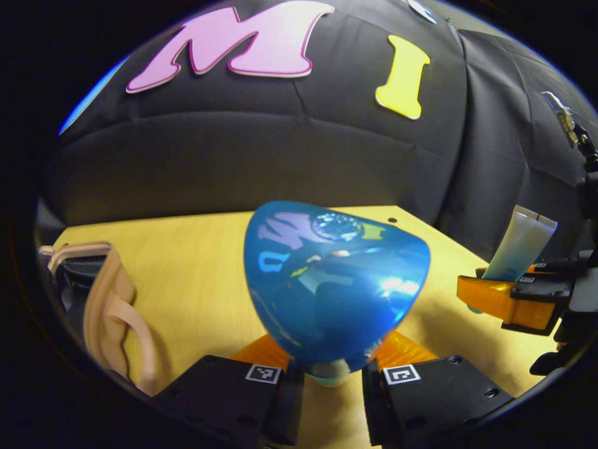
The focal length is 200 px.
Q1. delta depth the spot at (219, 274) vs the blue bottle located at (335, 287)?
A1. around 19.9 cm

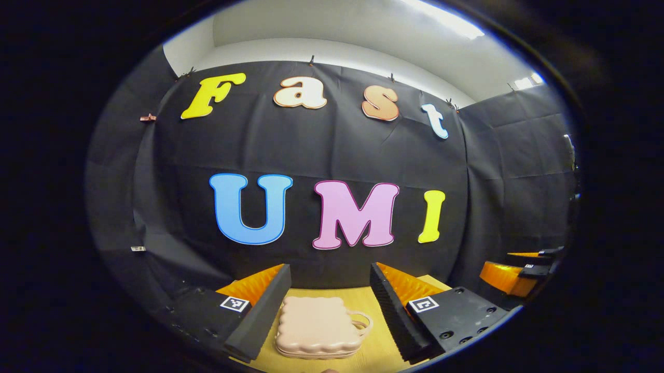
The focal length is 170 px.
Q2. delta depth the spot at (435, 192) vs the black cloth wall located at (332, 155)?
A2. around 12.3 cm

